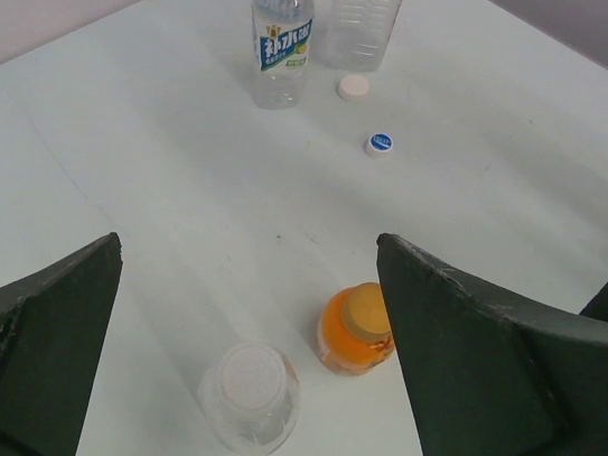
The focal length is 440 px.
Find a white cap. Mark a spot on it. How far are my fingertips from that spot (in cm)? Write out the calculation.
Where the fingertips would meet: at (248, 242), depth ≈ 14.9 cm
White cap: at (353, 89), depth ≈ 57.9 cm
Ahead = object depth − fingertip depth = 57.9 − 14.9 = 43.0 cm
Right of the fingertips ≈ 13.4 cm
Down from the fingertips ≈ -15.2 cm
Distance = √(ahead² + right² + down²) = √(43.0² + 13.4² + (-15.2)²) = 47.5 cm
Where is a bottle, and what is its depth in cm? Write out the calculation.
Pixel: (283, 1)
Edge pixels: (253, 32), (310, 32)
Apparent span = 310 − 253 = 57 px
Actual span ≈ 6.3 cm
Distance = focal length × actual span / apparent span = 440 × 6.3 / 57 = 48.6 cm
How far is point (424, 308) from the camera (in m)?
0.108
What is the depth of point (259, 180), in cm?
51.7
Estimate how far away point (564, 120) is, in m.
0.562
